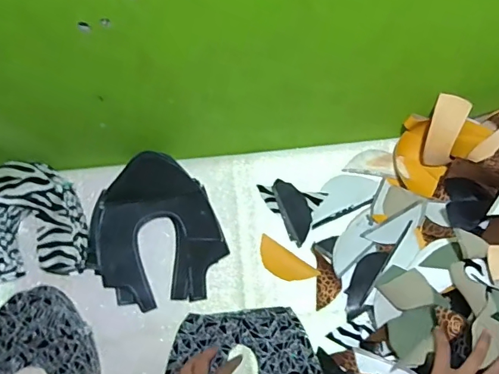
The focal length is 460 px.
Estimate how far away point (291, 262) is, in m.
0.71
